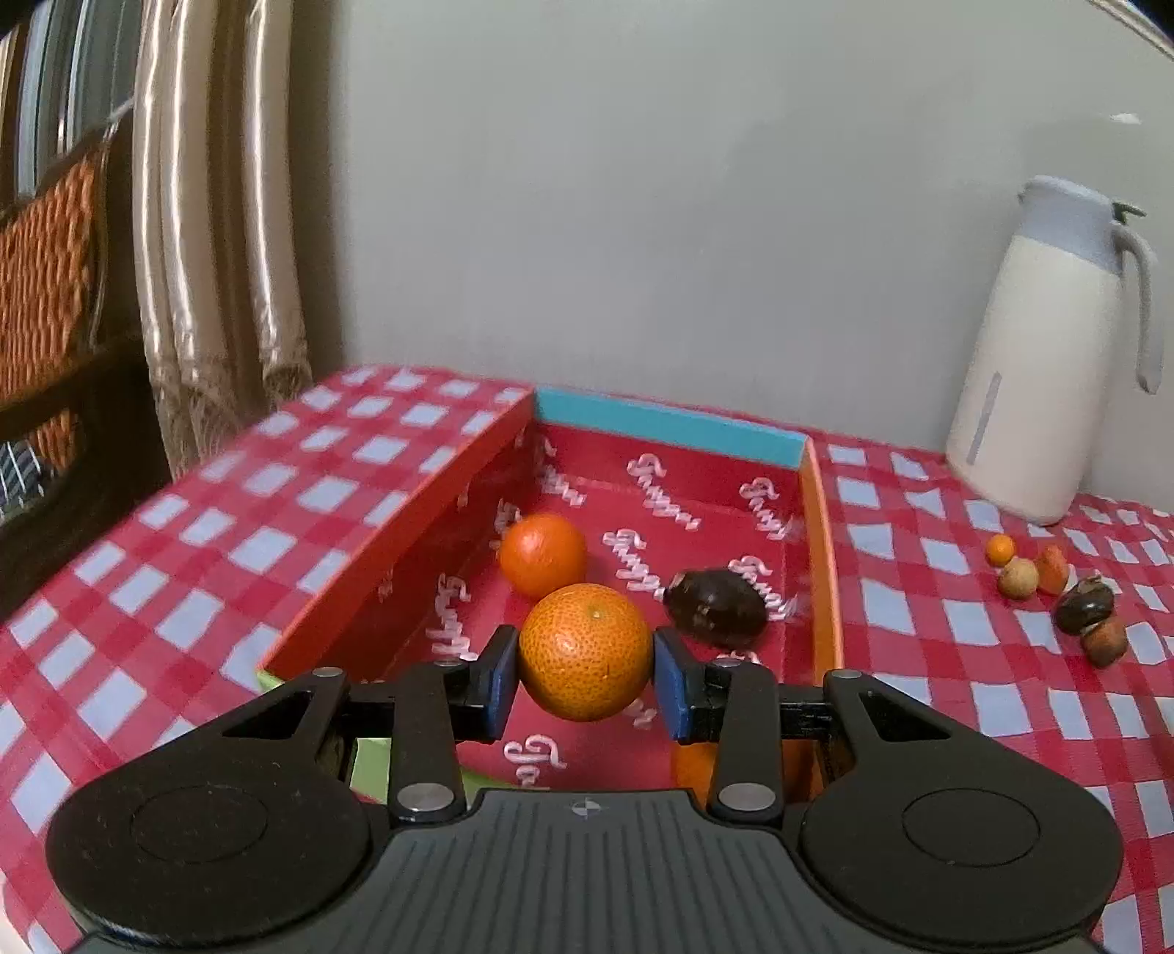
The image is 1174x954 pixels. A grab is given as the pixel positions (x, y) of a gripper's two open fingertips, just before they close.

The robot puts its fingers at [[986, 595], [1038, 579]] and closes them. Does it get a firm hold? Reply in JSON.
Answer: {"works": false, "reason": "blocked"}

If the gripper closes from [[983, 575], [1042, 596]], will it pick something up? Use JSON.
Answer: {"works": true}

